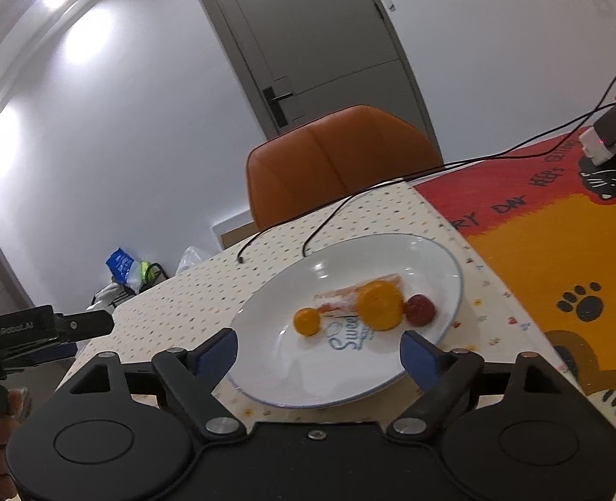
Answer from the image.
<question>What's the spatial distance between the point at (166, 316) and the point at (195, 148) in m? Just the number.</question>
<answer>1.46</answer>
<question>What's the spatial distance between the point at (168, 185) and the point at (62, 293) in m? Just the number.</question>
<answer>1.48</answer>
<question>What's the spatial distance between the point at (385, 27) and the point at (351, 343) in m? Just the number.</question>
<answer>1.77</answer>
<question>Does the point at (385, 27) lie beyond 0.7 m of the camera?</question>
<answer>yes</answer>
